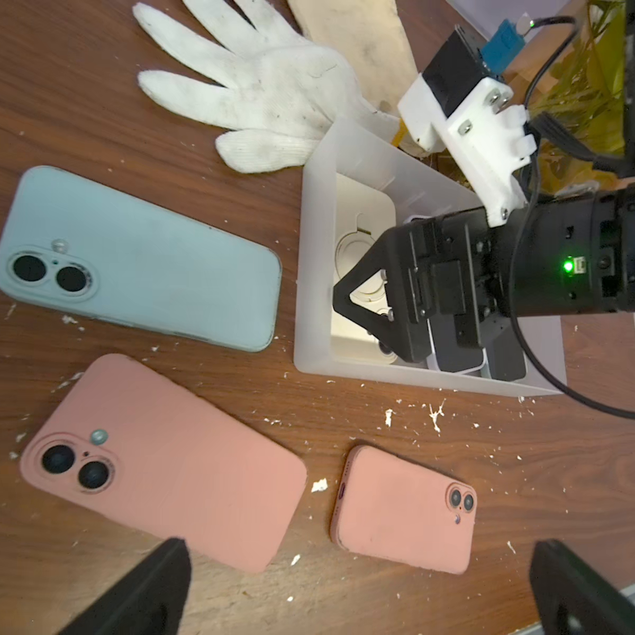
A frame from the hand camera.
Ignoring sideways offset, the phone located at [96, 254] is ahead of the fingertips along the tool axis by 14.4 cm.
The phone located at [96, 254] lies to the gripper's left.
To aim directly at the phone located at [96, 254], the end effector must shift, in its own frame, up.
